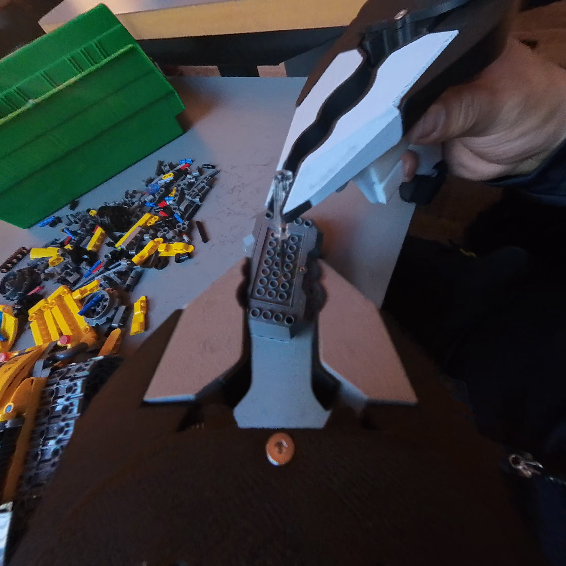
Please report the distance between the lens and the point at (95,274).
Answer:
~26.5 centimeters.
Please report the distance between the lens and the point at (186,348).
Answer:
~7.7 centimeters.
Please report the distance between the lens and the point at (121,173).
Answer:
~34.1 centimeters.
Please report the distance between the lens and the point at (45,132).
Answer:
~26.7 centimeters.
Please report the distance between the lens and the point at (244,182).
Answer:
~27.8 centimeters.
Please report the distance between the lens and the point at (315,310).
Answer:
~17.9 centimeters.
